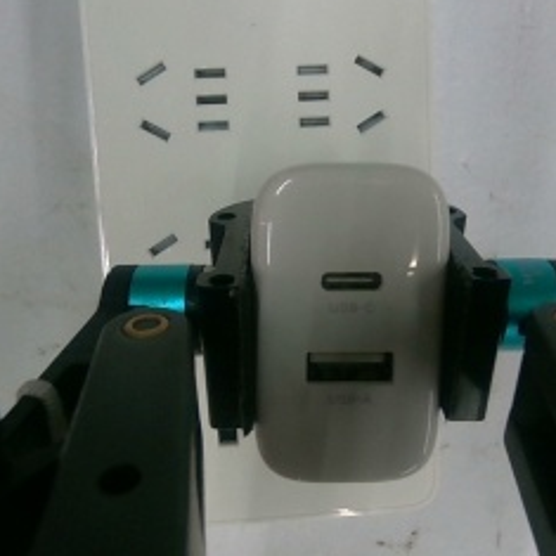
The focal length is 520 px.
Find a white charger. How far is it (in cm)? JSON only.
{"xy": [351, 332], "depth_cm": 9.3}
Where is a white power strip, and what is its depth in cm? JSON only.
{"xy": [263, 95], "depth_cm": 12.8}
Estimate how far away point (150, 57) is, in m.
0.126
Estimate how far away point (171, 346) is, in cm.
7.3
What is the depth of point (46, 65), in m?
0.152
